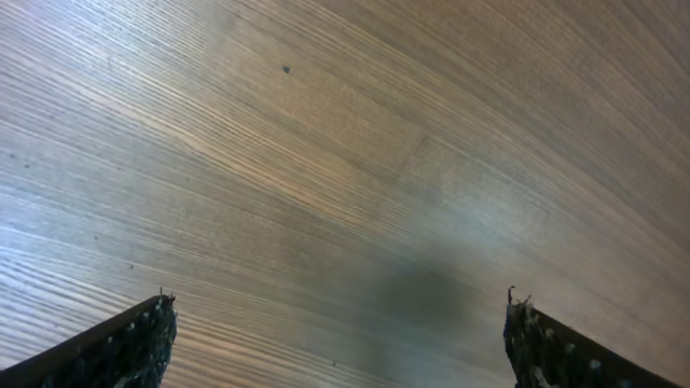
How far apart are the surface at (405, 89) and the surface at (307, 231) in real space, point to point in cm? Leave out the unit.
13.8
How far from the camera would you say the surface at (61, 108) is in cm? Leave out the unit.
22.2
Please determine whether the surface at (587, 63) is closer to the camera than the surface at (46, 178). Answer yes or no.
No.
